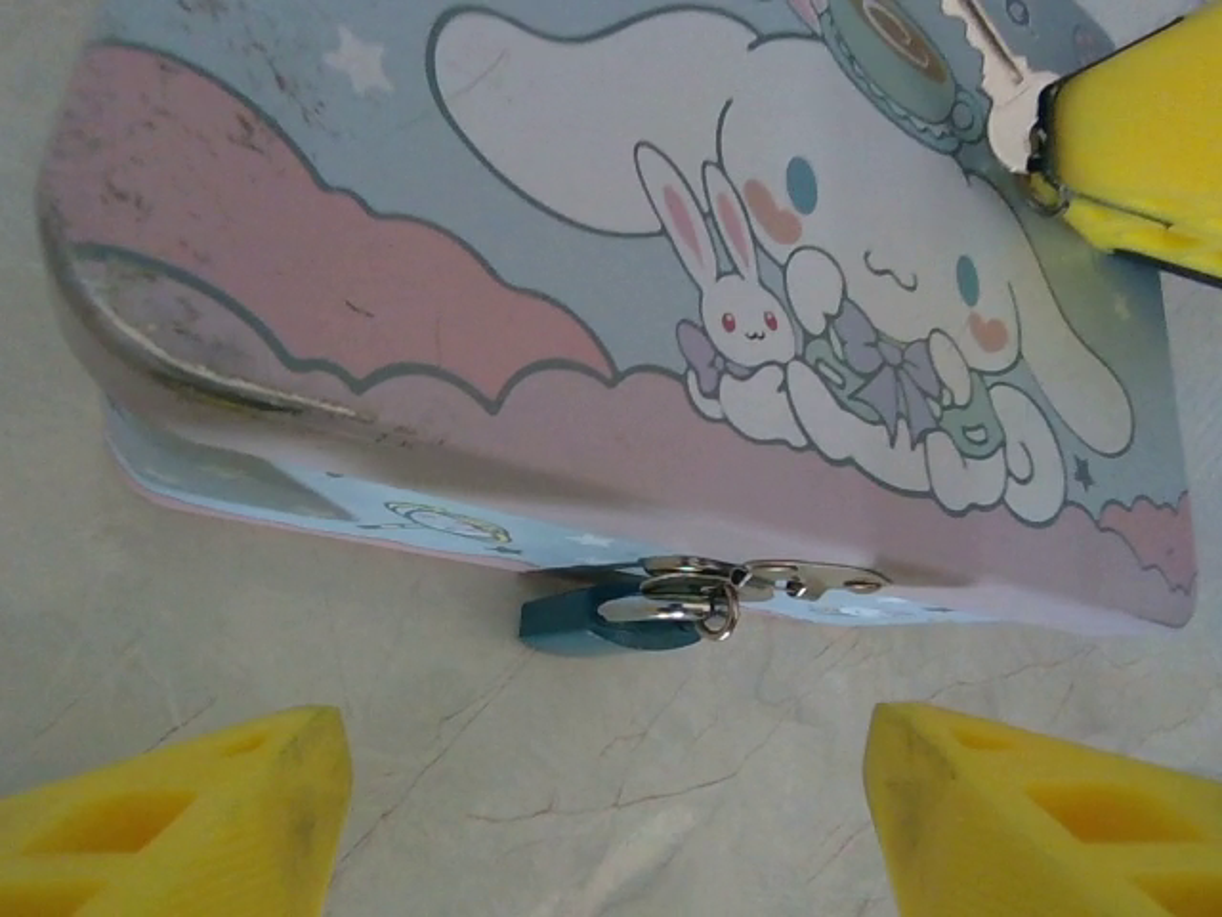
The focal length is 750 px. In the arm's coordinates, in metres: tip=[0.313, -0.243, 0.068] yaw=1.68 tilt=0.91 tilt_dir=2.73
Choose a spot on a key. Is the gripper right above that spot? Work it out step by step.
Key: pixel (1012, 106)
Spot straight below the gripper: (456, 728)
Error right in the image ≈ 0.048 m
Error up in the image ≈ 0.089 m
Image right, in the arm's axes = (cos(yaw), sin(yaw)) = (cos(1.68), sin(1.68)) = (-0.109, 0.994)
Image up, in the arm's axes = (-sin(yaw), cos(yaw)) = (-0.994, -0.109)
Move = error right × image right + error up × image up = 0.048 × (-0.109, 0.994) + 0.089 × (-0.994, -0.109) = (-0.094, 0.038) m
Goal = tip + move = (0.313, -0.243) + (-0.094, 0.038) = (0.219, -0.205) m
Distance to move = √((-0.094)² + 0.038²) = 0.101 m
Lined up (within 0.02 m)? 0.101 ≥ 0.02, so no
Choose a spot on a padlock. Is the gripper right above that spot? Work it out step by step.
Padlock: pixel (583, 619)
Spot straight below the gripper: (456, 728)
Error right in the image ≈ 0.013 m
Error up in the image ≈ 0.018 m
Image right, in the arm's axes = (cos(yaw), sin(yaw)) = (cos(1.68), sin(1.68)) = (-0.109, 0.994)
Image up, in the arm's axes = (-sin(yaw), cos(yaw)) = (-0.994, -0.109)
Move = error right × image right + error up × image up = 0.013 × (-0.109, 0.994) + 0.018 × (-0.994, -0.109) = (-0.019, 0.011) m
Goal = tip + move = (0.313, -0.243) + (-0.019, 0.011) = (0.294, -0.232) m
Distance to move = √((-0.019)² + 0.011²) = 0.022 m
Lined up (within 0.02 m)? 0.022 ≥ 0.02, so no
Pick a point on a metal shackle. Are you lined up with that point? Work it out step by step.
Metal shackle: pixel (688, 602)
Spot straight below the gripper: (456, 728)
Error right in the image ≈ 0.019 m
Error up in the image ≈ 0.019 m
Image right, in the arm's axes = (cos(yaw), sin(yaw)) = (cos(1.68), sin(1.68)) = (-0.109, 0.994)
Image up, in the arm's axes = (-sin(yaw), cos(yaw)) = (-0.994, -0.109)
Move = error right × image right + error up × image up = 0.019 × (-0.109, 0.994) + 0.019 × (-0.994, -0.109) = (-0.021, 0.017) m
Goal = tip + move = (0.313, -0.243) + (-0.021, 0.017) = (0.292, -0.226) m
Distance to move = √((-0.021)² + 0.017²) = 0.027 m
Lined up (within 0.02 m)? 0.027 ≥ 0.02, so no
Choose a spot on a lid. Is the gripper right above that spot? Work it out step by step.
Lid: pixel (573, 287)
Spot straight below the gripper: (456, 728)
Error right in the image ≈ -0.020 m, ignoring height (the point only appears right of the landing spot because of the viewpoint)
Error up in the image ≈ 0.044 m
Image right, in the arm's axes = (cos(yaw), sin(yaw)) = (cos(1.68), sin(1.68)) = (-0.109, 0.994)
Image up, in the arm's axes = (-sin(yaw), cos(yaw)) = (-0.994, -0.109)
Move = error right × image right + error up × image up = -0.020 × (-0.109, 0.994) + 0.044 × (-0.994, -0.109) = (-0.042, -0.025) m
Goal = tip + move = (0.313, -0.243) + (-0.042, -0.025) = (0.271, -0.268) m
Distance to move = √((-0.042)² + (-0.025)²) = 0.049 m
Lined up (within 0.02 m)? 0.049 ≥ 0.02, so no
